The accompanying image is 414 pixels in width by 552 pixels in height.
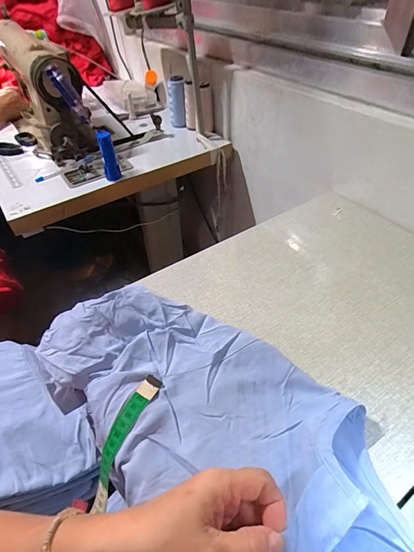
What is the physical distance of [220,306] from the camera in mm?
458

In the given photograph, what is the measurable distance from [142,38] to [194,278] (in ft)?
3.015

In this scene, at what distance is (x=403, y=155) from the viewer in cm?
52.3

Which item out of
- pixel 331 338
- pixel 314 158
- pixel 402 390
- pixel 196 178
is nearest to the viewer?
pixel 402 390

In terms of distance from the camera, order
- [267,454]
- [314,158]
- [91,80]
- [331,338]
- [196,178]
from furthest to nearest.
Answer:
[91,80] → [196,178] → [314,158] → [331,338] → [267,454]

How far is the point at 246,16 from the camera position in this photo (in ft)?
2.319

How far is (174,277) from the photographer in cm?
50.1

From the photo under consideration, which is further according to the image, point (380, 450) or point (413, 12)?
point (413, 12)

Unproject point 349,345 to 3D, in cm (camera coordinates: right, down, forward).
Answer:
(17.3, 8.4, 40.6)

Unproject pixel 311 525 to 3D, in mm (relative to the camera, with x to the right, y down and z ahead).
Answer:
(77, 183, 246)

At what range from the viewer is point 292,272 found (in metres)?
0.497

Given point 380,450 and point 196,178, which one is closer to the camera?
point 380,450

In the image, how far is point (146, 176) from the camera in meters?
0.749

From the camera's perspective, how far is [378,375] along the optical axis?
375 millimetres

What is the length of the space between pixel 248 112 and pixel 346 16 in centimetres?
24.9

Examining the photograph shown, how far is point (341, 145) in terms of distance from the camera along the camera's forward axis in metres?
0.597

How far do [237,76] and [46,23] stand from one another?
2.780 ft

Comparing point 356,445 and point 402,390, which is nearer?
point 356,445

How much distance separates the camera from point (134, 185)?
747 millimetres

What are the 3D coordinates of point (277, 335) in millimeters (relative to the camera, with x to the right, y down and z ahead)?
(88, 75, 419)

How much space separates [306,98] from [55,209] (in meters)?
0.529

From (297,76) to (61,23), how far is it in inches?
33.82

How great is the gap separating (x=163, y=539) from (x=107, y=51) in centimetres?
149.7
